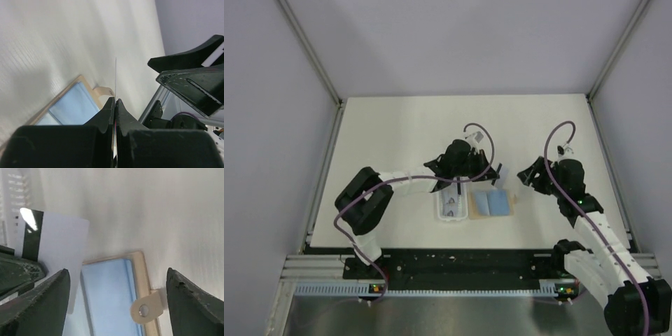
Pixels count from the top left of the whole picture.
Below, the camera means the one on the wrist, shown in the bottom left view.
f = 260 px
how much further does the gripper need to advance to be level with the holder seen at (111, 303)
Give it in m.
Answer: 0.044 meters from the fingertips.
